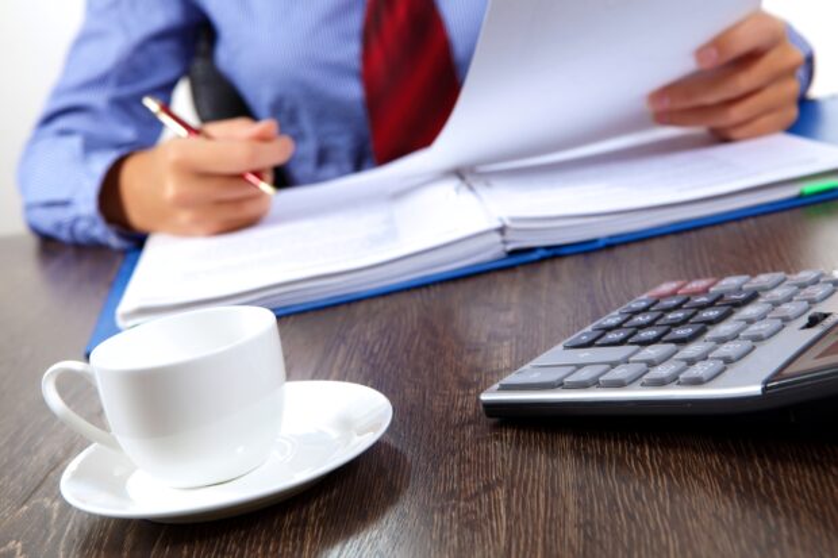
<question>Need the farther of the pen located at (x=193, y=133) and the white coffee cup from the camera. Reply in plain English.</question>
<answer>The pen is further away.</answer>
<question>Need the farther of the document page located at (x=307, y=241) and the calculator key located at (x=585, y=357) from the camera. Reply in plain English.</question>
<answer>The document page is further away.</answer>
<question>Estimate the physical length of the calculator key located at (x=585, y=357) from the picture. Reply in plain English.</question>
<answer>It measures roughly 1.7in.</answer>
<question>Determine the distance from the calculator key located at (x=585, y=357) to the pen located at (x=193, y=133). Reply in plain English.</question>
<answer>roughly 19.8in</answer>
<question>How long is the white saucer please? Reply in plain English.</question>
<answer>Roughly 5.0in.</answer>
